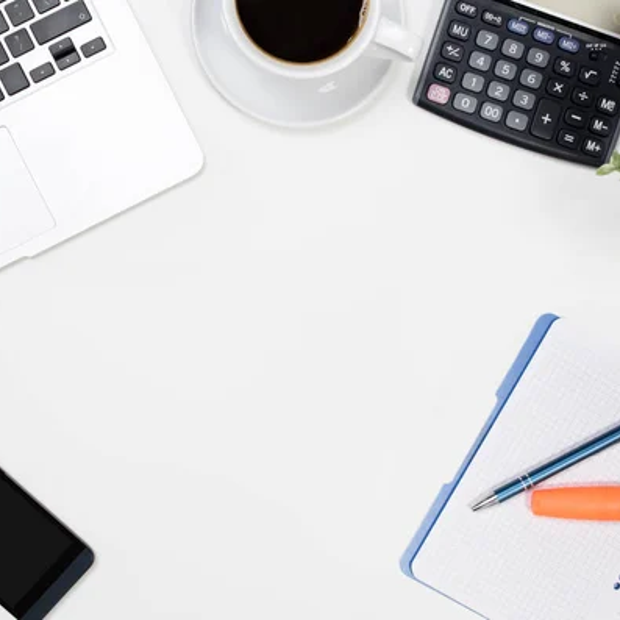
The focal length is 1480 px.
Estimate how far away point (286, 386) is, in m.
1.05
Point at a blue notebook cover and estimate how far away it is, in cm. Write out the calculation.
Pixel: (478, 442)
Endpoints: (403, 570), (550, 314)
Span in pixels = sqrt((550 - 403)**2 + (570 - 314)**2) = 295 px
Actual span ~ 20.9 cm
Distance = focal length * actual span / span in pixels = 1480 * 20.9 / 295 = 104.9 cm
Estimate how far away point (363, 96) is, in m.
1.00
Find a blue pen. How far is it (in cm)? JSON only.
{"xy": [562, 463], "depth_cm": 104.5}
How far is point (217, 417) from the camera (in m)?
1.05
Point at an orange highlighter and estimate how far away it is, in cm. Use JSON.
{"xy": [606, 503], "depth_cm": 104.4}
